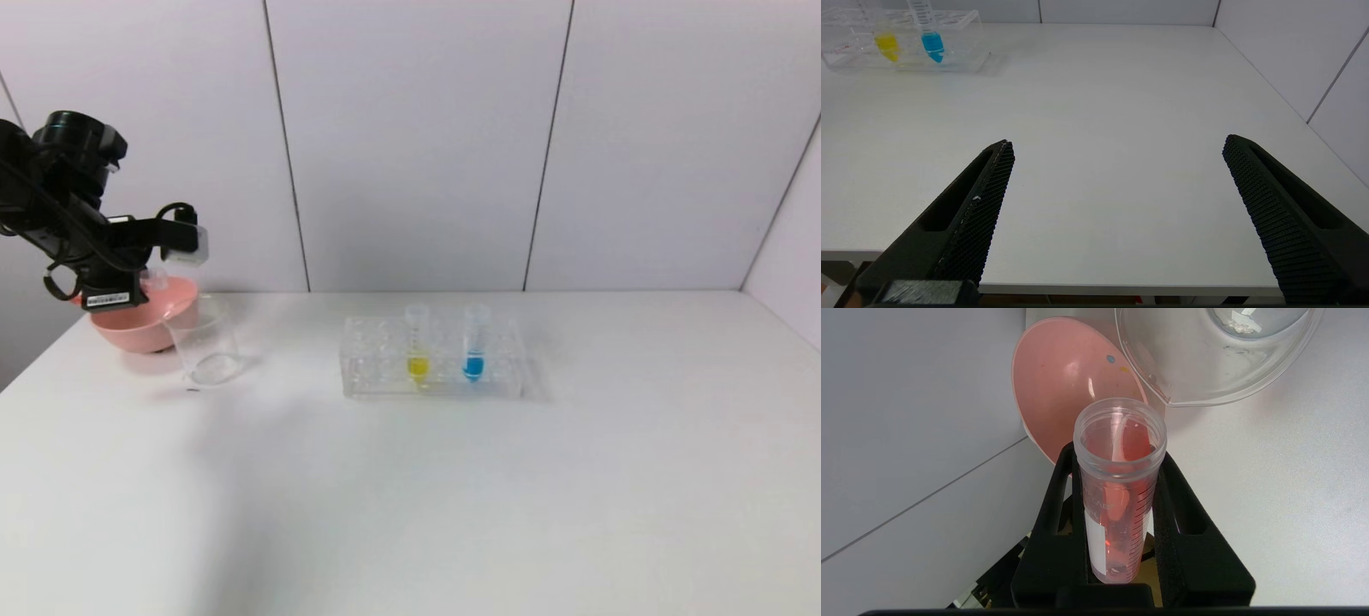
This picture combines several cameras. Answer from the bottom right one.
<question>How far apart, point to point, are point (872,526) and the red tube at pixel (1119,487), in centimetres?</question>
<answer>Close to 33.4 cm.</answer>
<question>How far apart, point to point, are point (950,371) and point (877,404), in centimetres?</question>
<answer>Close to 7.2 cm.</answer>
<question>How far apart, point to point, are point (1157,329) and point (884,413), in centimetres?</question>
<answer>Close to 25.4 cm.</answer>
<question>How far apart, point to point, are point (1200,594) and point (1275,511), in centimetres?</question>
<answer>Close to 23.4 cm.</answer>
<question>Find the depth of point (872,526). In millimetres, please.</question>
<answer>Maybe 306 mm.</answer>
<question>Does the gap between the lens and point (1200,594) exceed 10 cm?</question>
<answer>No</answer>
